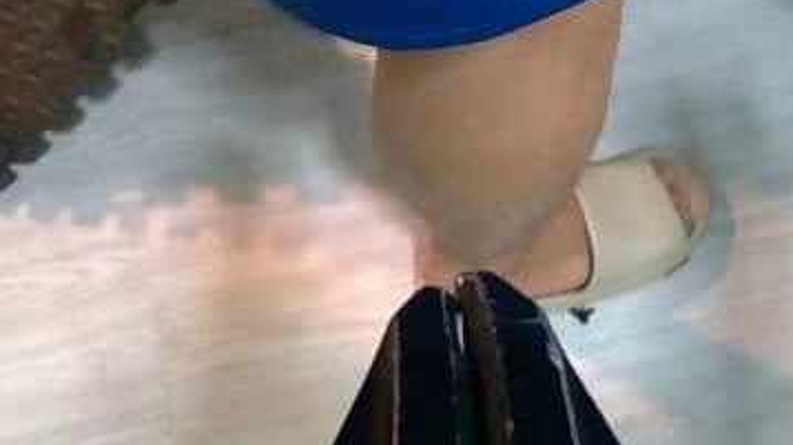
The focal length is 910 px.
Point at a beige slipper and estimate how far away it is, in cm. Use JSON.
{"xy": [639, 233], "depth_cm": 68.2}
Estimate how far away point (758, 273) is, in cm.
72.8
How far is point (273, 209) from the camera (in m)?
0.757
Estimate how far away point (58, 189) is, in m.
0.771
